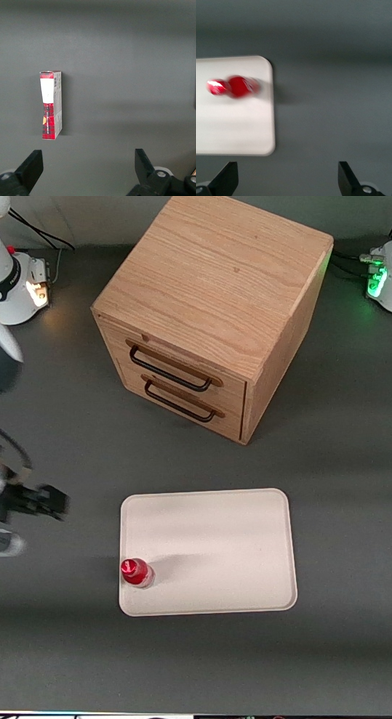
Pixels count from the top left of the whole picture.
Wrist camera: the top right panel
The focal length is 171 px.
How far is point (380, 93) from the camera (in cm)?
43.9
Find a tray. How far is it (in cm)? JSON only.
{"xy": [206, 128], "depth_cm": 48.1}
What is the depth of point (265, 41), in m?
0.449
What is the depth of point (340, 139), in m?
0.457
